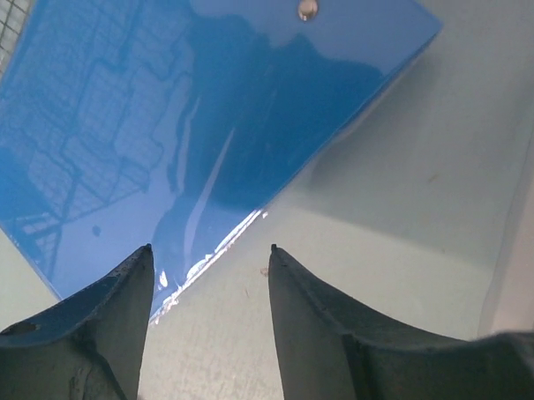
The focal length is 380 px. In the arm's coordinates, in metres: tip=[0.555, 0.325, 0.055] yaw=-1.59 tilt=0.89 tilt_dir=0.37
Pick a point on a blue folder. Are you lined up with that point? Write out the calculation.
Blue folder: at (171, 101)
Spot straight below the gripper: (243, 240)
Gap right in the picture ≈ -0.031 m
Gap up in the picture ≈ 0.065 m
Picture right, in the arm's axes = (cos(yaw), sin(yaw)) = (cos(-1.59), sin(-1.59)) = (-0.019, -1.000)
Picture up, in the arm's axes = (-sin(yaw), cos(yaw)) = (1.000, -0.019)
Move = gap right × picture right + gap up × picture up = -0.031 × (-0.019, -1.000) + 0.065 × (1.000, -0.019) = (0.066, 0.030) m
New position = tip + move = (0.555, 0.325) + (0.066, 0.030) = (0.621, 0.355) m
Distance to move = √(0.066² + 0.030²) = 0.072 m
Lined up (within 0.02 m)? 0.072 ≥ 0.02, so no
